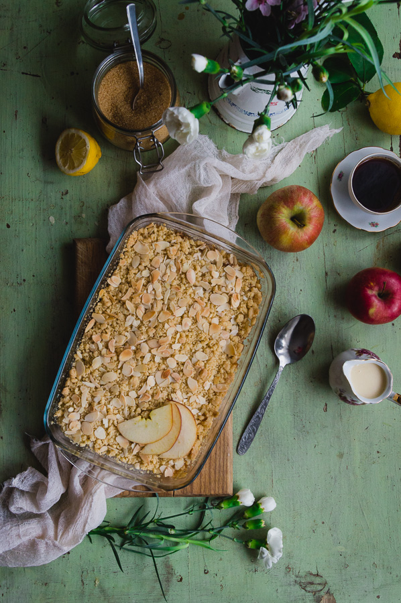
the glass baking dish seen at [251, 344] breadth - 209 mm
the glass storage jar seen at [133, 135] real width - 103 mm
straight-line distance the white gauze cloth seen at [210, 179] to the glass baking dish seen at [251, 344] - 210 mm
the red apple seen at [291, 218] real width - 82 mm
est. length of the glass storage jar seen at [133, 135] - 151 mm
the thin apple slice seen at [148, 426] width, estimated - 32 mm
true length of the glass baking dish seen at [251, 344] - 338 mm
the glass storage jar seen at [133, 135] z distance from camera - 775 mm
